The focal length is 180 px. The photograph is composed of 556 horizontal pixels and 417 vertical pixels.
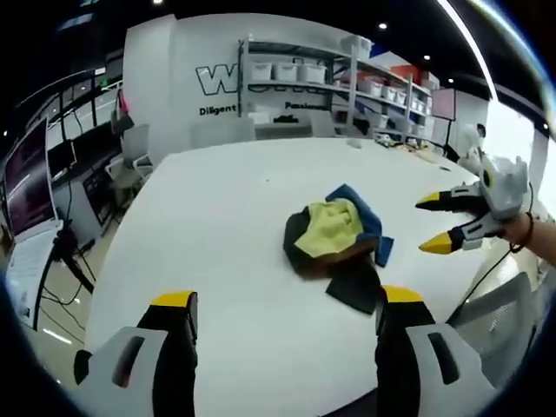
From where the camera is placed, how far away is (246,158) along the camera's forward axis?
2.603 feet

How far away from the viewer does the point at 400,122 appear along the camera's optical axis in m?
3.029

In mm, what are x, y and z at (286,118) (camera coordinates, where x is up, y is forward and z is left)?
(1157, 2178, -53)

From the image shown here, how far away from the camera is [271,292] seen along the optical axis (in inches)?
10.43

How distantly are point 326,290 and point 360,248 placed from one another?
0.295ft

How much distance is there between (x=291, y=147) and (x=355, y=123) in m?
2.095

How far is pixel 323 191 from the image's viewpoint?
54.0cm

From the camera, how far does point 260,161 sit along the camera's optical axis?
75.3cm

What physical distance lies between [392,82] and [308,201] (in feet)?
13.467

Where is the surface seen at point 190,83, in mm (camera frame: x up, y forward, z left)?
(1726, 1889, 1266)

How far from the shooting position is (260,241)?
361 mm

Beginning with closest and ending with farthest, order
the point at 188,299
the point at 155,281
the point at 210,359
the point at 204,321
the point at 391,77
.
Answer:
the point at 188,299 → the point at 210,359 → the point at 204,321 → the point at 155,281 → the point at 391,77

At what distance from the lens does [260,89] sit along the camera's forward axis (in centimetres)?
229.6

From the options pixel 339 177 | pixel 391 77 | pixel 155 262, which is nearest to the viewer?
pixel 155 262

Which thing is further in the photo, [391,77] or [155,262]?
[391,77]

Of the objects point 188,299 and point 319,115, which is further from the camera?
point 319,115

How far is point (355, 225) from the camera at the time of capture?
321 mm

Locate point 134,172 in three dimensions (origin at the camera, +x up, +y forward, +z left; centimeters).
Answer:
(39.9, 152.7, 163.7)

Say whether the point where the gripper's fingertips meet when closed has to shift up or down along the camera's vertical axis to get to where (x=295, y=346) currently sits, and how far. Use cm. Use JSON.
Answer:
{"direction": "down", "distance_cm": 12.9}

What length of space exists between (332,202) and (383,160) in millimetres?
695

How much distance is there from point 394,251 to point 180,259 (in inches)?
17.17

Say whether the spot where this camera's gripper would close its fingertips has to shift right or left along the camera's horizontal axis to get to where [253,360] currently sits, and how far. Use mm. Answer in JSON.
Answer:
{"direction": "left", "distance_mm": 34}

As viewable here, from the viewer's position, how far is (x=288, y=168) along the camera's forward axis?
0.692 meters

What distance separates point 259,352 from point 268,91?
115.13 inches

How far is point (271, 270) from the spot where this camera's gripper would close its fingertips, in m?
0.186

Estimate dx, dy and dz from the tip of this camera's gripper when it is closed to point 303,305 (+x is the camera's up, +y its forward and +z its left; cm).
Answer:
(-9.3, 12.1, -3.4)

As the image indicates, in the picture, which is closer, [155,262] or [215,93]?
[155,262]
